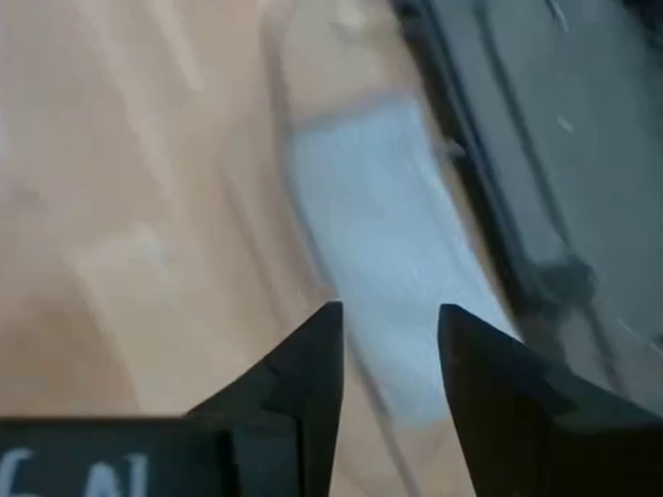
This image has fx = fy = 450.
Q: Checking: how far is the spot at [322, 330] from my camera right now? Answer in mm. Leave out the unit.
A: 89
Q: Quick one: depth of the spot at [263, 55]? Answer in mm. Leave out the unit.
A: 257
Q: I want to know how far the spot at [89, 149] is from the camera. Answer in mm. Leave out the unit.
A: 213
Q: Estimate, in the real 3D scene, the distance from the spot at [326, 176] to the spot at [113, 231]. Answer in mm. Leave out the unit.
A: 115
